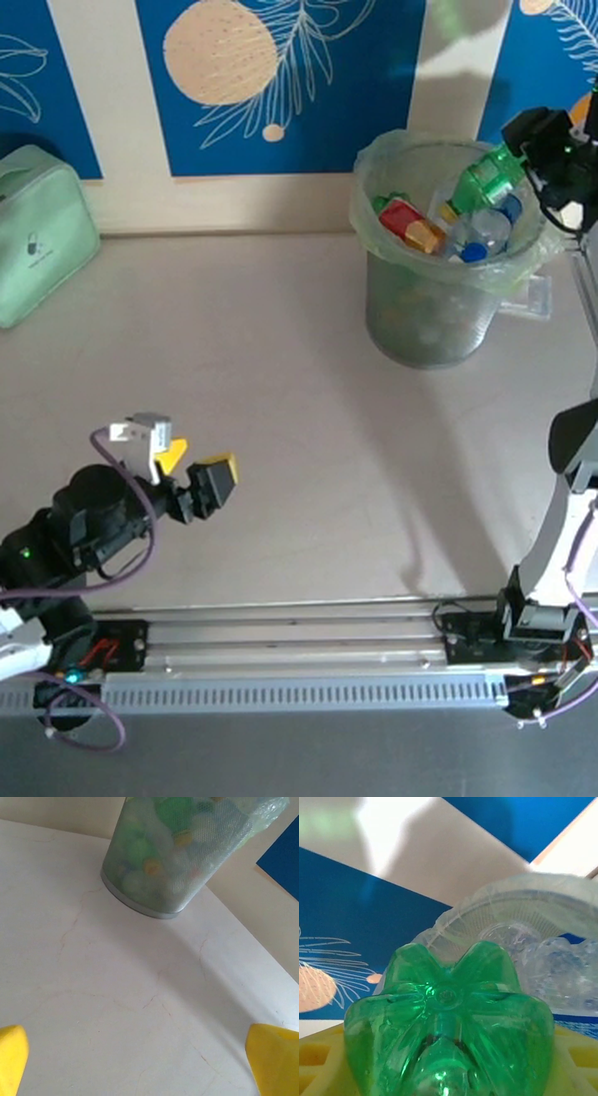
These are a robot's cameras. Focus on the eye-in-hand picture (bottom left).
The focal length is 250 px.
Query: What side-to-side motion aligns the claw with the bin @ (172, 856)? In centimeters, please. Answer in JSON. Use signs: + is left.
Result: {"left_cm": -6.5}
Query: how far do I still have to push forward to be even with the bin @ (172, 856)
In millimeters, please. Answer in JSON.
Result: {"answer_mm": 374}
